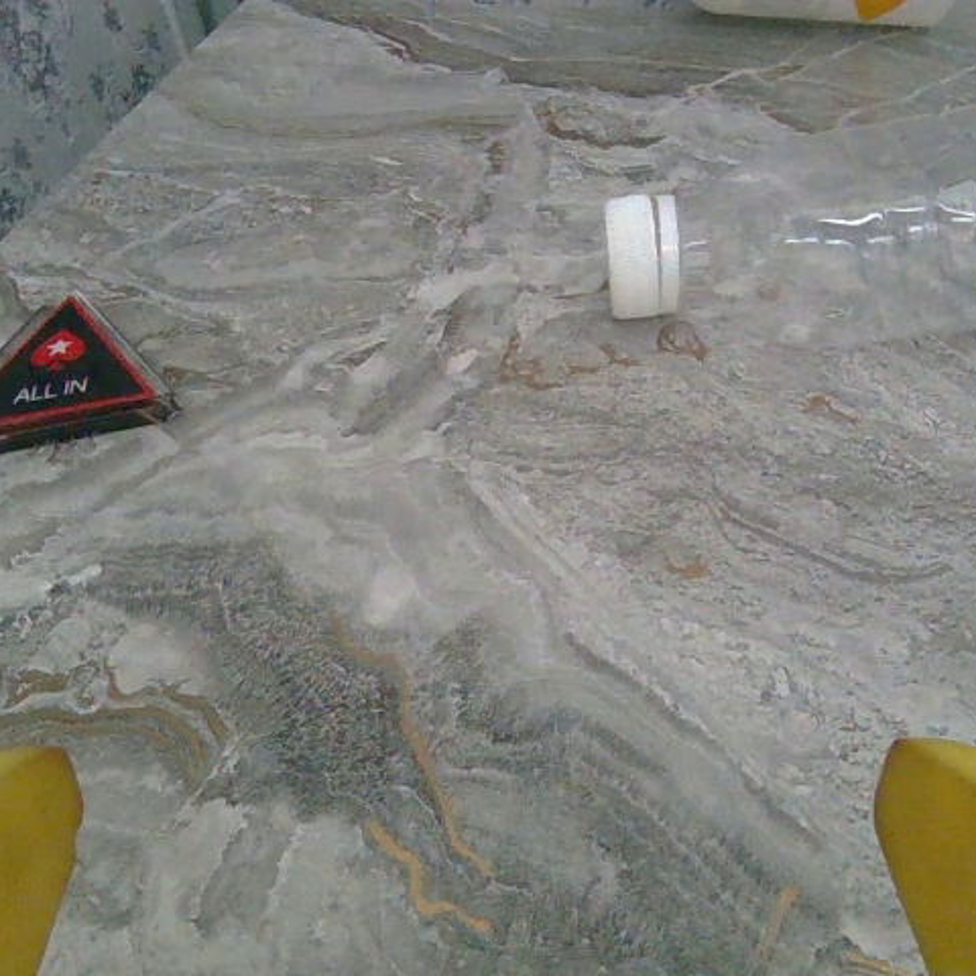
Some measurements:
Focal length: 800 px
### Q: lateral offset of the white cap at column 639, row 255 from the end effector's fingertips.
43 mm to the right

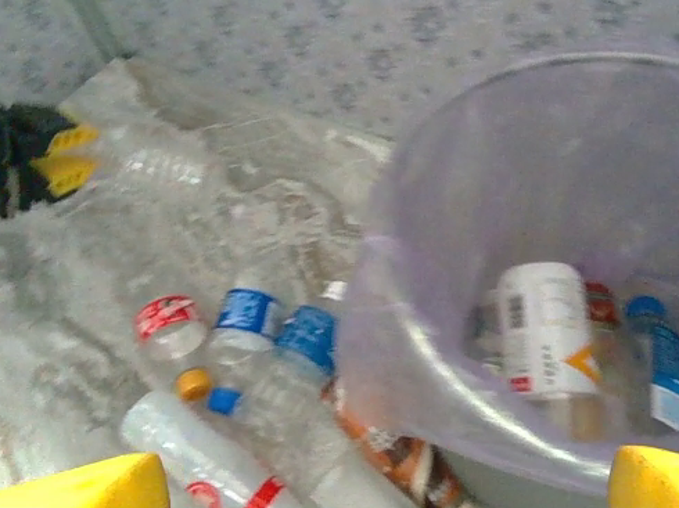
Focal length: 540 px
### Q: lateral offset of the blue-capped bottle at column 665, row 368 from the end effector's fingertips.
197 mm to the right

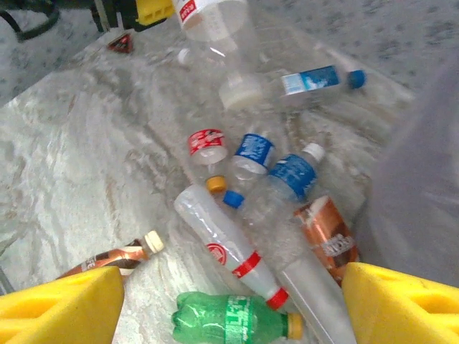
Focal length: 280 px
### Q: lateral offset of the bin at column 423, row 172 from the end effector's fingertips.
115 mm to the right

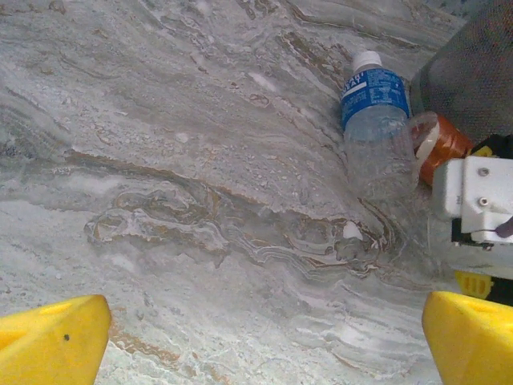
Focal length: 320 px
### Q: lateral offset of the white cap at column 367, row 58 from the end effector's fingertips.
111 mm to the right

